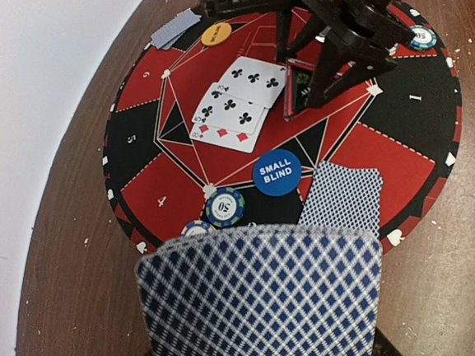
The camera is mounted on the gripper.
**Tell me if the blue button at [277, 173] would slide into a 6.6 centimetres opening without touching the sides. Answer in JSON.**
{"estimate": true}

